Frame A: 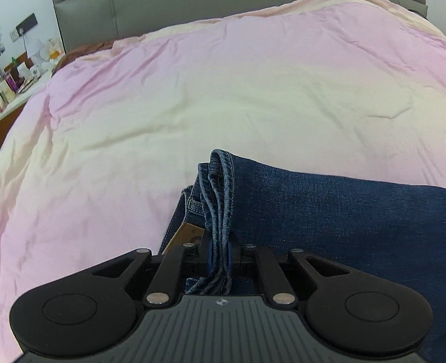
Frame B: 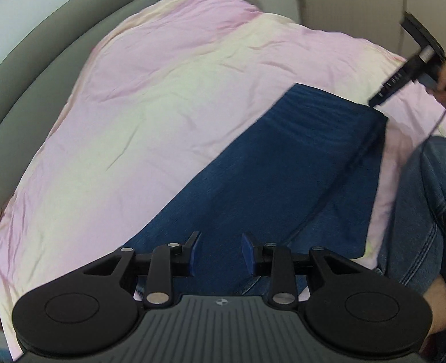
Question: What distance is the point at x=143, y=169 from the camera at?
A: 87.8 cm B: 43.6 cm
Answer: B

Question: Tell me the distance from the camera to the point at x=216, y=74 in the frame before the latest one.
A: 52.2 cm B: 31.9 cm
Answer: B

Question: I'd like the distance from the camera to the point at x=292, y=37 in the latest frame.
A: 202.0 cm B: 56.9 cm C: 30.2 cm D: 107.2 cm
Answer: B

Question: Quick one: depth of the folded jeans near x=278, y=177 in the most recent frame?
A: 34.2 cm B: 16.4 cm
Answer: A

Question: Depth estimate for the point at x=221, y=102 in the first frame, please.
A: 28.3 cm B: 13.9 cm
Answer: A

